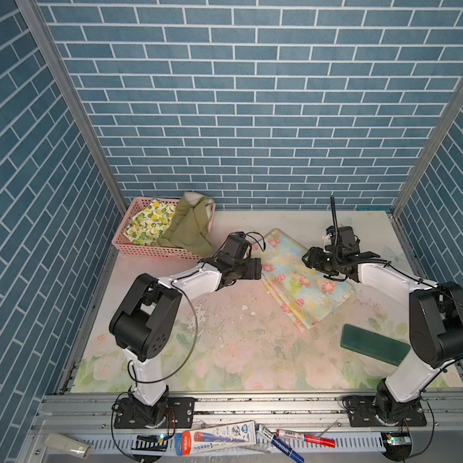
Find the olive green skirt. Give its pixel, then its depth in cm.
(189, 227), 107.5 cm
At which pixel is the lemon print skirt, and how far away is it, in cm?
(142, 223), 114.5 cm
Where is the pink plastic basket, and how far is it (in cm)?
(167, 227), 114.7 cm
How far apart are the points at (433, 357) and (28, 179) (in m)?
0.98
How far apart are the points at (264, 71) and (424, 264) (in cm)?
90.6
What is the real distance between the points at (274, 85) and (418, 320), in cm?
75.4
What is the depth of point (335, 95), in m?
0.90
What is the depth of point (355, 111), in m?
0.94
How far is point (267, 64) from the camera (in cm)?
82.8
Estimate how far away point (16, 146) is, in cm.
68.9
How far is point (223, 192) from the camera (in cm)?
121.6
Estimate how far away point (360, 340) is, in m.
0.87
